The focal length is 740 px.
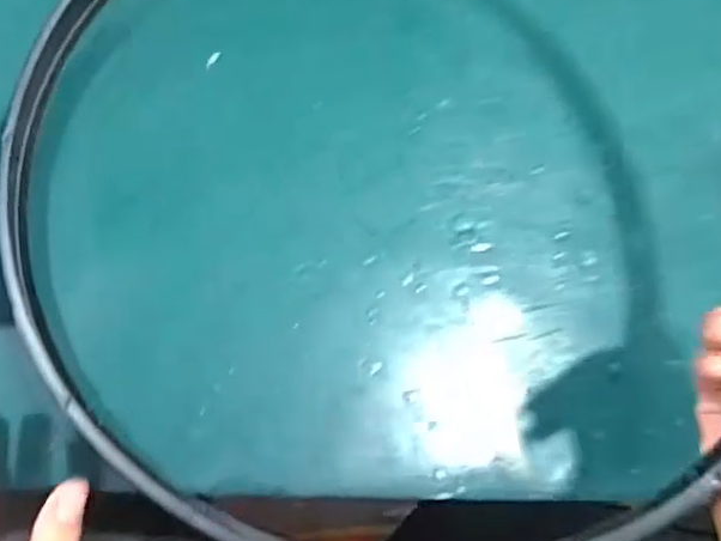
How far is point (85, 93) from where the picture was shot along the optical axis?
45.2cm

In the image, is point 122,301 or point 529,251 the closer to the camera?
point 122,301

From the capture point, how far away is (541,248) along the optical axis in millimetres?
509

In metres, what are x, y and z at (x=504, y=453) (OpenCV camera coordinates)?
(0.080, 0.107, 0.461)

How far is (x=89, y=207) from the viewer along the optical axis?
1.429ft

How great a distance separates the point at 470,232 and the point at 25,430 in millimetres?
305

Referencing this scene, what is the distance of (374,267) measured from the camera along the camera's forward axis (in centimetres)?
48.7

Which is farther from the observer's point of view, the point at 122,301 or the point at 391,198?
the point at 391,198

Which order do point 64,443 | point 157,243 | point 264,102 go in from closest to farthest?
point 64,443 → point 157,243 → point 264,102

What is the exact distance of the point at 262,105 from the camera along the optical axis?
1.640 feet

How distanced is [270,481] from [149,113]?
0.799 feet

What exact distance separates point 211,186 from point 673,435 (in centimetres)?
31.1

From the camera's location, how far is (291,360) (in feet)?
1.476

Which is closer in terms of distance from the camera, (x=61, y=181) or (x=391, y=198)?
(x=61, y=181)

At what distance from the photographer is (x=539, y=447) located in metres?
0.466

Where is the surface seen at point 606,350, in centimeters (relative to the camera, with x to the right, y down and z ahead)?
(14.4, 4.9, 49.4)

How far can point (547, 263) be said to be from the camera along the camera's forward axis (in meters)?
0.507

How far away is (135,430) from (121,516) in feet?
0.388

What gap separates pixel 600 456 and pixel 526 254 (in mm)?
129

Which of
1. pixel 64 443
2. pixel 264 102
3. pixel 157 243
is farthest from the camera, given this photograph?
pixel 264 102

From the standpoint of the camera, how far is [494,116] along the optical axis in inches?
20.88

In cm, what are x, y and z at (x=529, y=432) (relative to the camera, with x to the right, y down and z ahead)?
(9.5, 9.6, 46.9)

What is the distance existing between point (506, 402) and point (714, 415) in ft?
0.350
